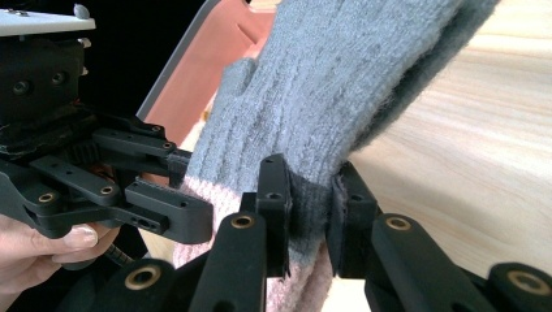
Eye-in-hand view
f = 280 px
**Question:** Depth estimate for point (275,42), please. (Unit: inches) A rough figure will do. Just the number.
**Answer:** 5

**Question:** How much is the distance from the glove at (339,83) to point (537,243)? (Unit: inches) A rough figure will do. Just the number.
**Answer:** 6

**Question:** Quick one: depth of the glove at (339,83)? (Unit: inches) A rough figure will do. Just the number.
**Answer:** 3

**Question:** Checking: how far is point (31,74) from my camera right now? (Unit: inches) A rough figure will do. Just the number.
**Answer:** 6

**Question:** Estimate the camera's range to point (253,40). (Unit: inches) A rough figure will do. Just the number.
**Answer:** 17

**Question:** Not the pixel distance, the real one: how far is point (550,193) from point (277,170)? (Unit: inches) A rough figure will do. Just the number.
**Answer:** 7

**Question:** Is it the case that point (277,170) is closer to the camera than point (537,243)?
**Answer:** Yep

